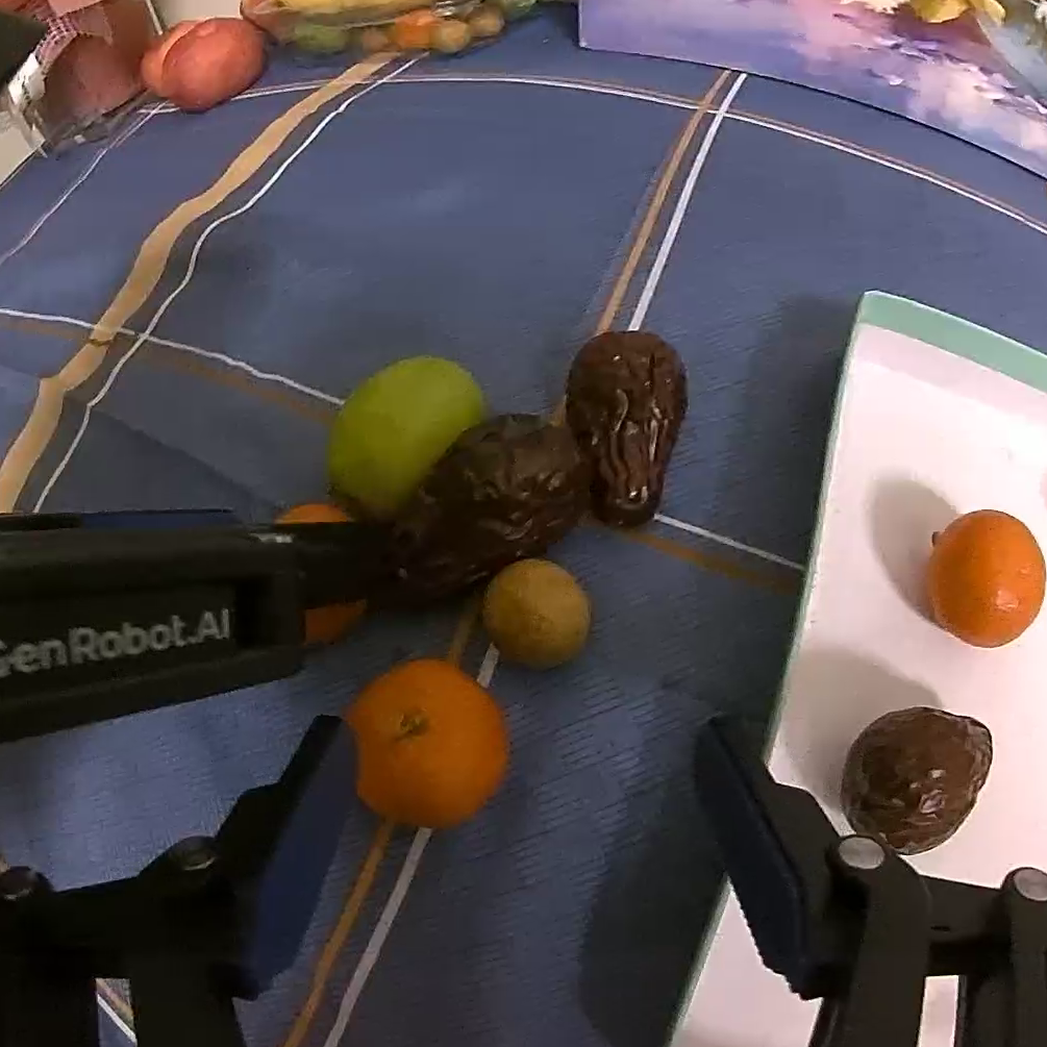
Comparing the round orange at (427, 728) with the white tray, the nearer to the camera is the round orange.
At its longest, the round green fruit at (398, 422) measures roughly 1.9 inches.
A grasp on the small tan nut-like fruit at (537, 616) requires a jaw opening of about 1.0 inches.
